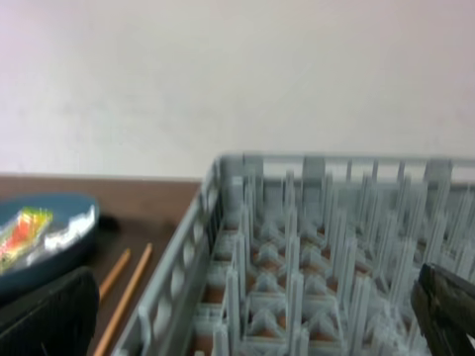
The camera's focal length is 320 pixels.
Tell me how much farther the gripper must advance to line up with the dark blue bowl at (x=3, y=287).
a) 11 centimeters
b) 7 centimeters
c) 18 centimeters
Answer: c) 18 centimeters
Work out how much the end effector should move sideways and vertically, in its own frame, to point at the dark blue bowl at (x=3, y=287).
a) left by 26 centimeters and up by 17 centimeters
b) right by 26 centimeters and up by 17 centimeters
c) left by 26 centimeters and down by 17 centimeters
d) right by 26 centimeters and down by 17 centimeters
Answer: c) left by 26 centimeters and down by 17 centimeters
